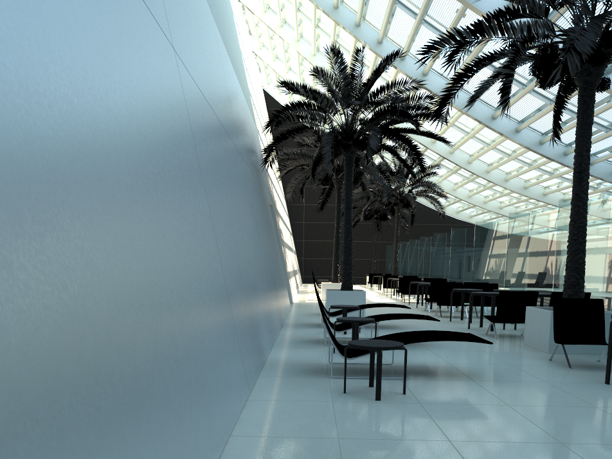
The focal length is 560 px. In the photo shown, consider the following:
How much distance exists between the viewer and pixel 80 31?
282 centimetres

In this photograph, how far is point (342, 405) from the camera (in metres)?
4.93

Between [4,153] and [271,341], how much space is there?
7.11 meters

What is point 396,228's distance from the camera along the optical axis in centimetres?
2796

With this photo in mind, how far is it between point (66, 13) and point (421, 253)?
23.7 metres

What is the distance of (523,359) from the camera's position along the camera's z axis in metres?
7.73

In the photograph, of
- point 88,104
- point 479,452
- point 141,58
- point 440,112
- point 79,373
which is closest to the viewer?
point 79,373

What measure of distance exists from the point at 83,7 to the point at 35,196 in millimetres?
1463

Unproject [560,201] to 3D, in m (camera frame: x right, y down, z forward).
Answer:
(5.01, -0.52, 11.35)

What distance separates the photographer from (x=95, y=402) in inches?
74.1

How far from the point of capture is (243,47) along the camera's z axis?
21.7 metres

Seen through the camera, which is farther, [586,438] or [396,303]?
[396,303]

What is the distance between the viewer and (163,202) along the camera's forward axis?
3.64m

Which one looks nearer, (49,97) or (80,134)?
(49,97)

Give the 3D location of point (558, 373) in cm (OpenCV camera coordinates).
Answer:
(312, 175, 674)

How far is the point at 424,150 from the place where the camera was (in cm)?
2877

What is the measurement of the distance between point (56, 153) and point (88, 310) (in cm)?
59

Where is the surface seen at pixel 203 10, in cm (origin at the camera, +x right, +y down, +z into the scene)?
(-156, -326, 928)

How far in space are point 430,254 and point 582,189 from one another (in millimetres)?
16583

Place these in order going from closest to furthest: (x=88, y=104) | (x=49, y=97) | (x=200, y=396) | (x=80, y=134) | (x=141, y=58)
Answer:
(x=49, y=97) < (x=80, y=134) < (x=88, y=104) < (x=200, y=396) < (x=141, y=58)

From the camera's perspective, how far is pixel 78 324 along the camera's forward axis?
193 centimetres

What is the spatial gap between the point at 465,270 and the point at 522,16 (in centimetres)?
1115

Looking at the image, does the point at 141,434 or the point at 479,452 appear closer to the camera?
the point at 141,434
